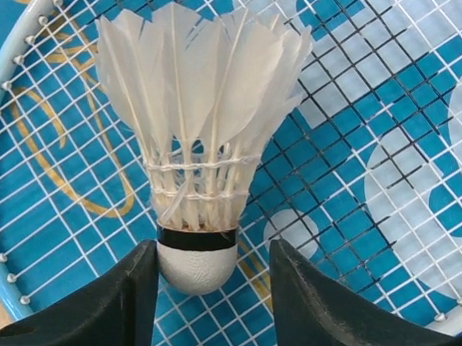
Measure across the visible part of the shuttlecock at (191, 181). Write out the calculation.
True size ≈ 8.0 cm
Edge pixels: (182, 291), (206, 19)
Apparent size = √((206 - 182)² + (291 - 19)²) = 273 px
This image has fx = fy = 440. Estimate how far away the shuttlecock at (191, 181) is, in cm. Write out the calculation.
Depth = focal length × true size / apparent size = 440 × 8.0 / 273 = 12.9 cm
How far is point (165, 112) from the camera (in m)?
0.119
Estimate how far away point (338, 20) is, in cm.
15.8
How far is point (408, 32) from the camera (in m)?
0.155
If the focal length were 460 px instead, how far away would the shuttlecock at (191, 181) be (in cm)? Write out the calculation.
Depth = focal length × true size / apparent size = 460 × 8.0 / 273 = 13.5 cm
